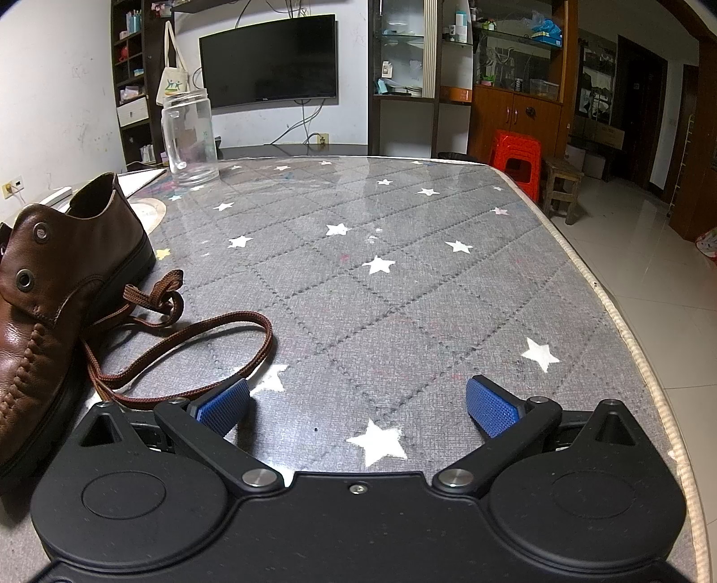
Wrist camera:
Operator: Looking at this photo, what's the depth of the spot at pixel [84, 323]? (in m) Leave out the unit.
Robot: 0.151
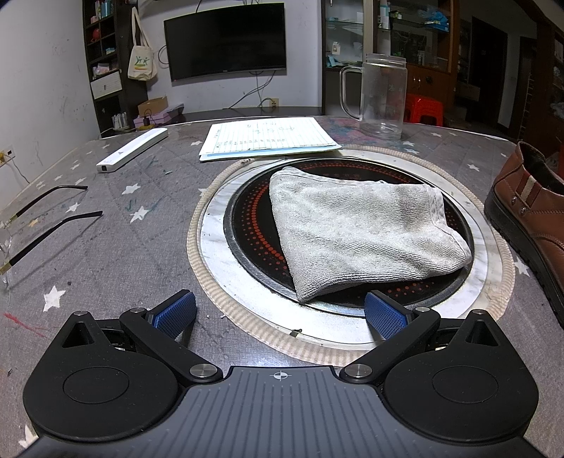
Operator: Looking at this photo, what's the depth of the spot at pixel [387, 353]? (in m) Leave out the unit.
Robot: 0.066
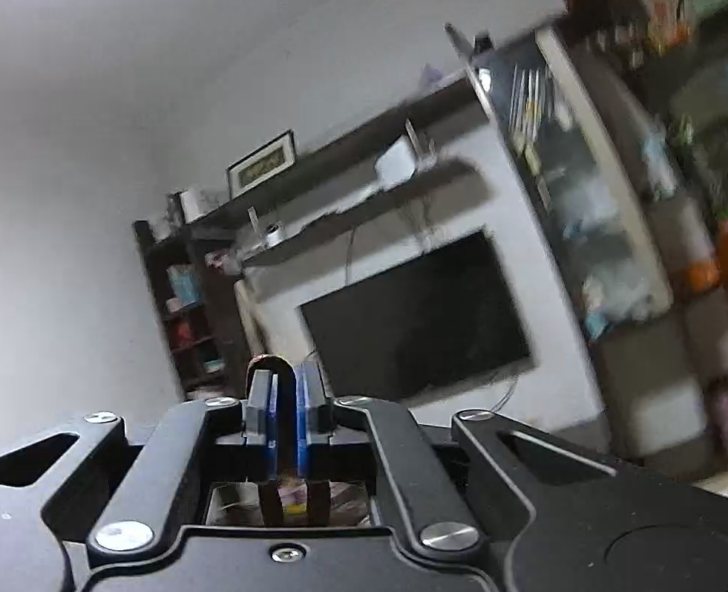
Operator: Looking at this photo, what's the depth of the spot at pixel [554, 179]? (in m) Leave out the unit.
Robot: 1.954
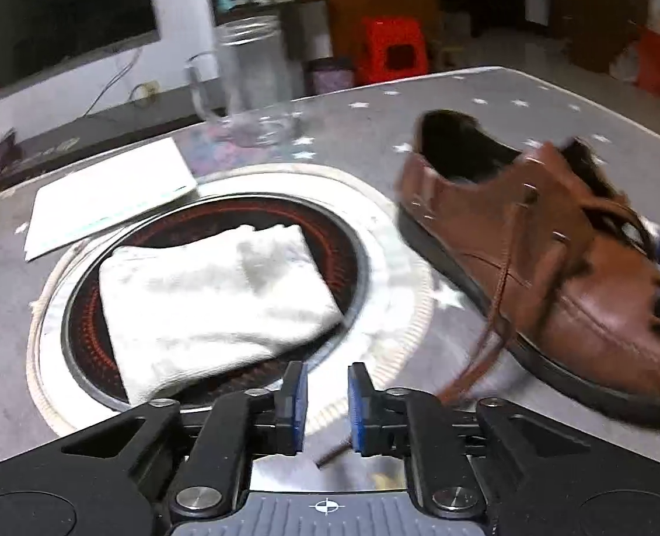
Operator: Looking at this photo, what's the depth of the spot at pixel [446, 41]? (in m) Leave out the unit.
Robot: 2.239
